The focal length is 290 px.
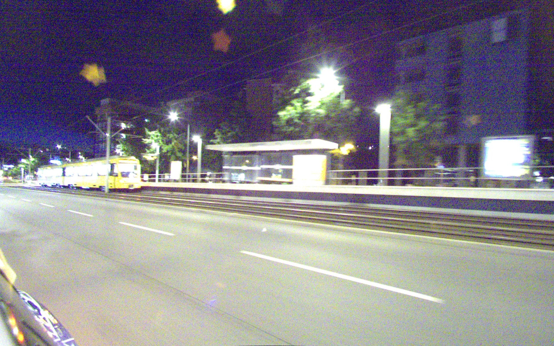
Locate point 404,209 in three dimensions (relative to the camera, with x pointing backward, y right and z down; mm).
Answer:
(-13664, 6270, 1734)

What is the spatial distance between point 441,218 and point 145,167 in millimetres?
70145

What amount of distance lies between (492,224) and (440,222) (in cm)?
151

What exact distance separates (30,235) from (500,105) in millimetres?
41193

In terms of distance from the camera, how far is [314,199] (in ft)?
55.7

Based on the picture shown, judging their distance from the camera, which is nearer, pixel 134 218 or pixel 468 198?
pixel 134 218

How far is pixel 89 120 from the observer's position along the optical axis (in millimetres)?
27245

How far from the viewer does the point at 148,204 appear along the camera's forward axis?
665 inches

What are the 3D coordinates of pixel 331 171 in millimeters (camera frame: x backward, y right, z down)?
(-18315, 3722, -21)

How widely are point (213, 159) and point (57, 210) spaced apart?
42.5 meters

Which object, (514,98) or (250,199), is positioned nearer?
(250,199)

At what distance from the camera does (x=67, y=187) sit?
39.6 m

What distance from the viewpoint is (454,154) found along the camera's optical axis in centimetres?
4059

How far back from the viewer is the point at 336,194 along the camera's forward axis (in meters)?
16.0

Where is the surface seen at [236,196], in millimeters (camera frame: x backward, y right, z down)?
(-21660, -2754, 1808)

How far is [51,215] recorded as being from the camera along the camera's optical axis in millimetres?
11964

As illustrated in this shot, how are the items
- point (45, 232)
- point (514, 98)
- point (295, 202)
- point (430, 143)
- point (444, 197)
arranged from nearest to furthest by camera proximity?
1. point (45, 232)
2. point (444, 197)
3. point (295, 202)
4. point (430, 143)
5. point (514, 98)

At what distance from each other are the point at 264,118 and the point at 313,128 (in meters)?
33.0

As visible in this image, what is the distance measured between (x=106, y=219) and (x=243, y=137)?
1117 inches

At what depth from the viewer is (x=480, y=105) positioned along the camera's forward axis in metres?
33.4

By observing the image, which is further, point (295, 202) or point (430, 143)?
point (430, 143)

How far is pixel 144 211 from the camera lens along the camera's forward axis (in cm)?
1296

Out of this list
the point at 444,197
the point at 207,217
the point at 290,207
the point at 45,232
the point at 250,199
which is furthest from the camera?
the point at 250,199
